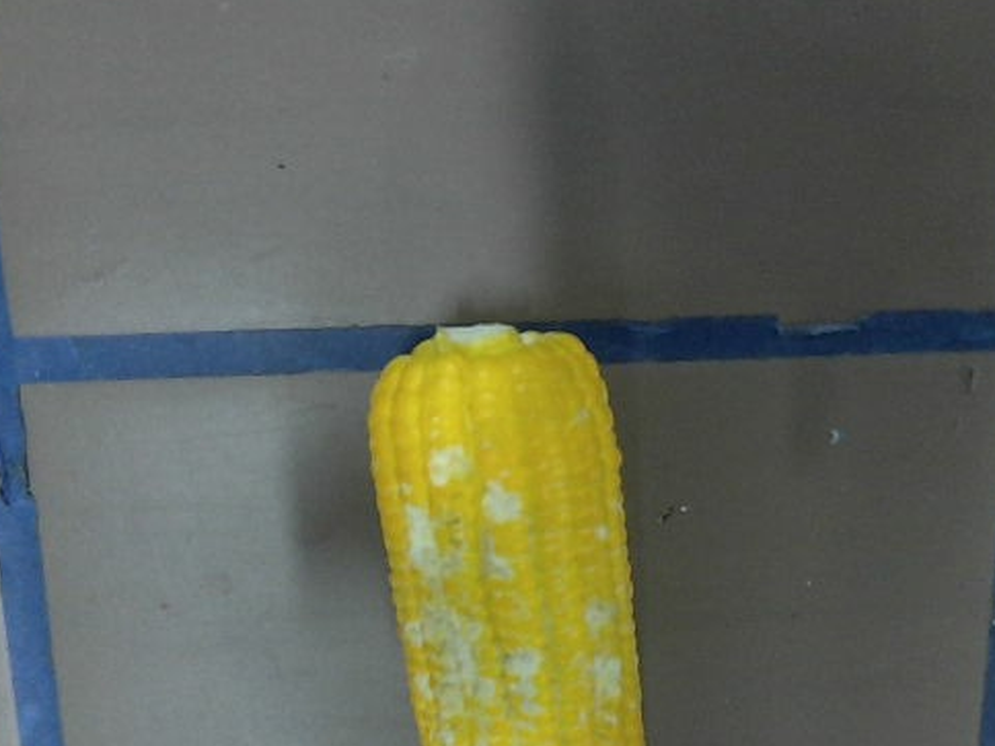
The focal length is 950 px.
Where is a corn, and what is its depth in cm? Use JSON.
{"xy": [488, 426], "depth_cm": 17.4}
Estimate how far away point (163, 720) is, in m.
0.231
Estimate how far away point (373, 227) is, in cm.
21.0
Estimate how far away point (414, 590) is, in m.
0.188
